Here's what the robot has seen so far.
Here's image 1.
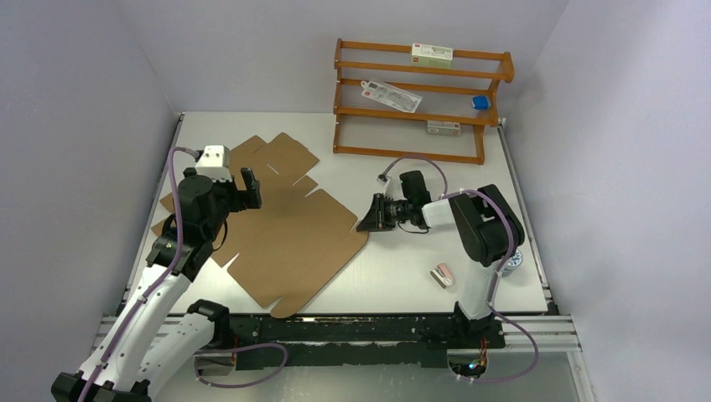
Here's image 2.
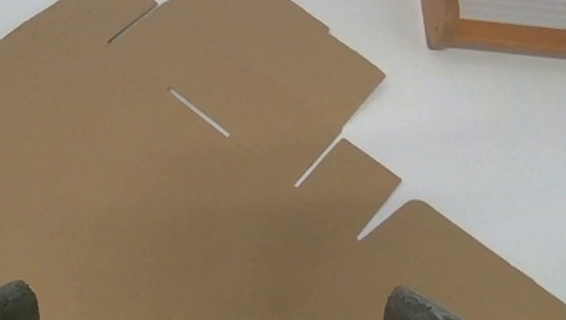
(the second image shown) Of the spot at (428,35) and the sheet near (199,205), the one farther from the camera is the spot at (428,35).
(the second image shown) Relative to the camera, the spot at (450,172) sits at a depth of 18.2in.
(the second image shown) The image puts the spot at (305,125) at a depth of 18.2in.
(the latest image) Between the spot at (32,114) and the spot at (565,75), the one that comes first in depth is the spot at (32,114).
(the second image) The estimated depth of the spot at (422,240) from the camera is 16.9in.
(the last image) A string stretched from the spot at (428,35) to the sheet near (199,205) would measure 9.7in.
